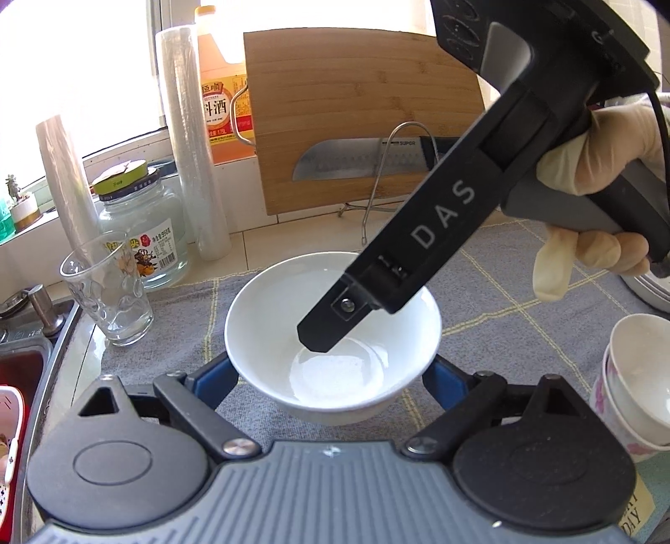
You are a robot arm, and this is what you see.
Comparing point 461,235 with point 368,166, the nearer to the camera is point 461,235.
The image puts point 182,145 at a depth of 304 mm.
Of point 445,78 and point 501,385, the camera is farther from point 445,78.
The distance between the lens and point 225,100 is 347 mm.
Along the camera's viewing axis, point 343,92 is 341 mm out.
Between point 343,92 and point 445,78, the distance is 170 mm.
